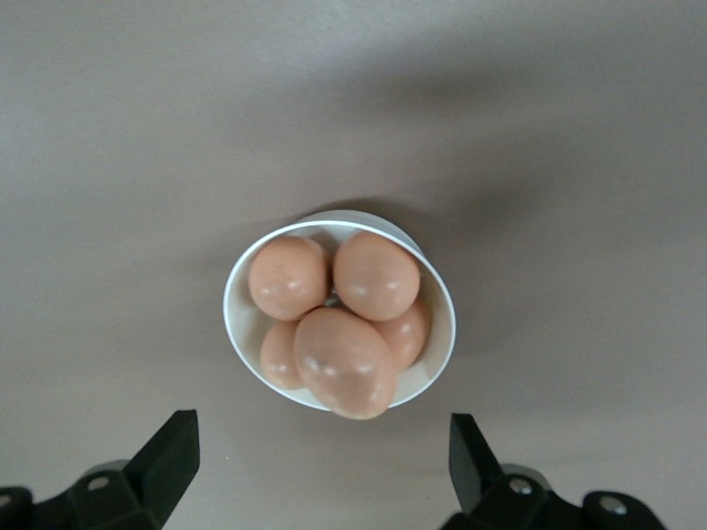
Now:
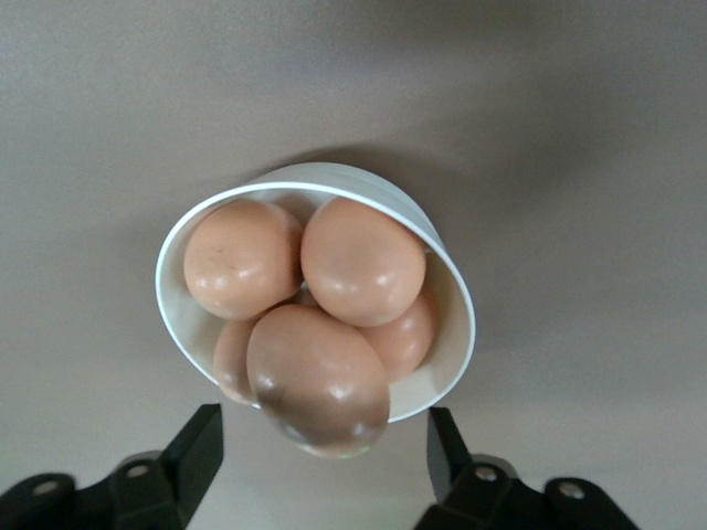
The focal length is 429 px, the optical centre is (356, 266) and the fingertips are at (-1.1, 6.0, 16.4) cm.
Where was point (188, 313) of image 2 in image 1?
[243, 320]
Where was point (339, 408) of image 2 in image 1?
[361, 379]
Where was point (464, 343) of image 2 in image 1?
[448, 338]
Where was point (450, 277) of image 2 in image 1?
[437, 288]
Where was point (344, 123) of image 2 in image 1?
[358, 182]
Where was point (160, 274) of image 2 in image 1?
[229, 287]
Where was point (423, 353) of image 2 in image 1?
[418, 350]
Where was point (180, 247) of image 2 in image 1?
[247, 267]
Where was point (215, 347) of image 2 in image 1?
[262, 346]
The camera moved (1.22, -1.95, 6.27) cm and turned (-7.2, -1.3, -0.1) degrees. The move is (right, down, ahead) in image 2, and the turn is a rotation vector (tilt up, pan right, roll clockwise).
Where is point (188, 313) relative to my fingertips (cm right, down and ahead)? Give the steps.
In image 1: (243, 320)
Lens distortion: small
Corrected for the turn = (243, 320) rotated by (7.2, 1.3, 0.1) degrees = (254, 265)
Disparity in x = 254 − 188 = 66 px
Pixels from centre = 254 − 356 = -102 px
Depth = (focal length × move right − pixels from centre × move ahead) ÷ disparity = (429 × 1.22 − (-102) × 6.27) ÷ 66 = (523.38 − (-639.54)) ÷ 66 = 1162.92 ÷ 66 = 17.6 cm
Right of the camera = (x − centre x) × depth ÷ focal length = (188 − 356) × 17.6 ÷ 429 = -6.9 cm
Down from the camera = (y − centre y) × depth ÷ focal length = (313 − 266) × 17.6 ÷ 429 = 1.9 cm
Offset = (right, down, depth) − fingertips = (-6.9, 1.9, 17.6) − (-1.1, 6.0, 16.4) = (-5.8, -4.1, 1.2) cm
Between the fingers? no
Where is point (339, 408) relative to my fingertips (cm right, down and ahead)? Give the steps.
In image 1: (361, 379)
Lens distortion: small
Corrected for the turn = (361, 379) rotated by (7.2, 1.3, 0.1) degrees = (370, 323)
Disparity in y = 323 − 408 = -85 px
Pixels from centre = 323 − 266 = 57 px
Depth = (focal length × move down − pixels from centre × move ahead) ÷ disparity = (429 × (-1.95) − 57 × 6.27) ÷ (-85) = (-836.55 − 357.39) ÷ (-85) = -1193.94 ÷ (-85) = 14.0 cm
Right of the camera = (x − centre x) × depth ÷ focal length = (339 − 356) × 14.0 ÷ 429 = -0.6 cm
Down from the camera = (y − centre y) × depth ÷ focal length = (408 − 266) × 14.0 ÷ 429 = 4.6 cm
Offset = (right, down, depth) − fingertips = (-0.6, 4.6, 14.0) − (-1.1, 6.0, 16.4) = (0.5, -1.4, -2.4) cm
Between the fingers? maybe
